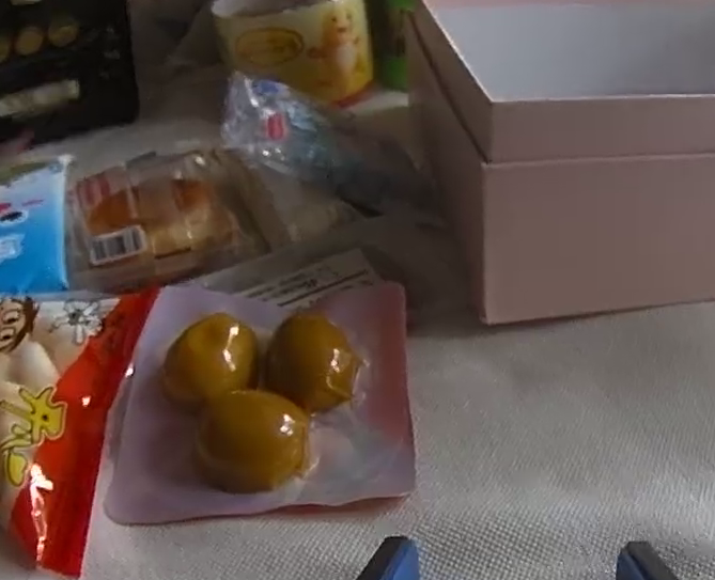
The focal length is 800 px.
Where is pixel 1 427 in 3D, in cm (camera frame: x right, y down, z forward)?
(-8.9, 3.1, 18.1)

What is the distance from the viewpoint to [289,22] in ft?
1.274

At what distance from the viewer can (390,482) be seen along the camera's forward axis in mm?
187

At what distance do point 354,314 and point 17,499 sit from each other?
106 millimetres

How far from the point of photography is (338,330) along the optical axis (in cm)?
21.8

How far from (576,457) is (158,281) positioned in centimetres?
14.4

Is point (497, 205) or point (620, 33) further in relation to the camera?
point (620, 33)

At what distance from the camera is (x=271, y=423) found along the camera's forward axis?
0.191 metres

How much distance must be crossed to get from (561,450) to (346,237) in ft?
0.353

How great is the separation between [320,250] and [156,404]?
7.6 cm

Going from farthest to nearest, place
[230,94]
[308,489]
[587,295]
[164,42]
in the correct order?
1. [164,42]
2. [230,94]
3. [587,295]
4. [308,489]

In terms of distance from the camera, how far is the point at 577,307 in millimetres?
234

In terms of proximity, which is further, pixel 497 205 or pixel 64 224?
pixel 64 224

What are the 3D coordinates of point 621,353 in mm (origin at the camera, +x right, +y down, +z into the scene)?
(75, 18, 221)

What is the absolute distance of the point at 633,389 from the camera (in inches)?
8.18

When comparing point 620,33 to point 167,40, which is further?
point 167,40

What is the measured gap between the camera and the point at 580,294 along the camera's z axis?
231mm

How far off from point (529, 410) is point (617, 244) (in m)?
0.057

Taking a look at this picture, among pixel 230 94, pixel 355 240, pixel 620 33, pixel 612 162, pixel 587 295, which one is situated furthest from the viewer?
pixel 620 33

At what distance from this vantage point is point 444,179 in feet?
0.940

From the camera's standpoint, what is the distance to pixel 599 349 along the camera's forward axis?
224 millimetres

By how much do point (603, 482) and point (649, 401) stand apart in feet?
0.112

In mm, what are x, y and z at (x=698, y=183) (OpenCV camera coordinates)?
(96, -32, 213)
